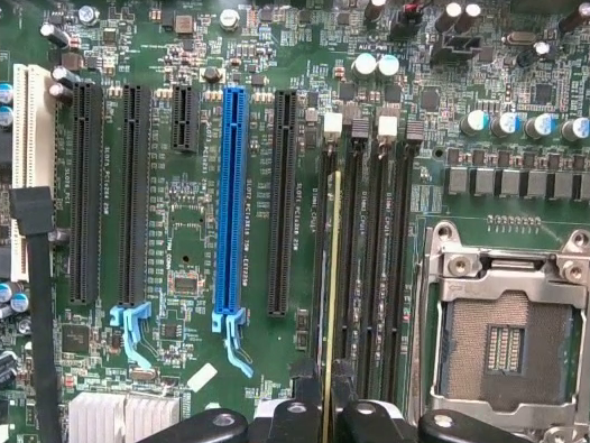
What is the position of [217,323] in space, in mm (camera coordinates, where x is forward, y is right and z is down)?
(176, -31, 41)

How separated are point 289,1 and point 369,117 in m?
0.057

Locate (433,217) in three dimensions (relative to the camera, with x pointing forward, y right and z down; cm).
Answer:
(18.2, 5.7, -0.2)

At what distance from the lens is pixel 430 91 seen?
0.588 ft

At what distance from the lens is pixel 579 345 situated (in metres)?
0.182

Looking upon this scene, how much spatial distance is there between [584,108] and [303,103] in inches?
4.52

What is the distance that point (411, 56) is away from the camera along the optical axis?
0.590 feet

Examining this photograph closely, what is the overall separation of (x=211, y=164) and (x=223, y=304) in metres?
0.058

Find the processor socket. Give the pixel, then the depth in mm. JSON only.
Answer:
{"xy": [508, 339], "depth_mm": 182}

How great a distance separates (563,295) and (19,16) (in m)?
0.252

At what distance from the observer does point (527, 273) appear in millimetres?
178

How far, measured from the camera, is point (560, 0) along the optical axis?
0.542 ft

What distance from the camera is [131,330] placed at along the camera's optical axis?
17.4 cm

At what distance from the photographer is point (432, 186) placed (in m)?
0.182

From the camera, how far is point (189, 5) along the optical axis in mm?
181
